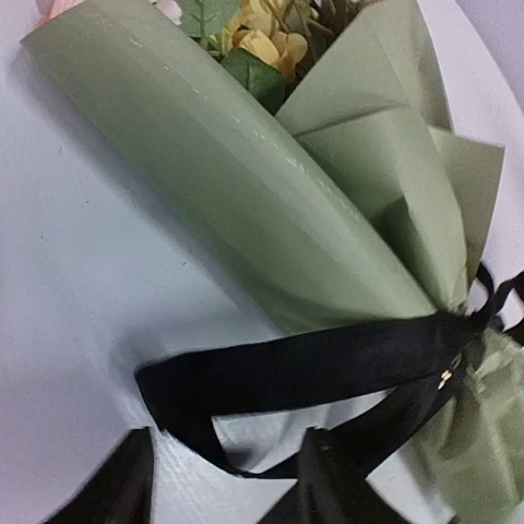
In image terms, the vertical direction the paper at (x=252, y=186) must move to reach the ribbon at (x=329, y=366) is down.
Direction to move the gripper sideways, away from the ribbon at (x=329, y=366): left.
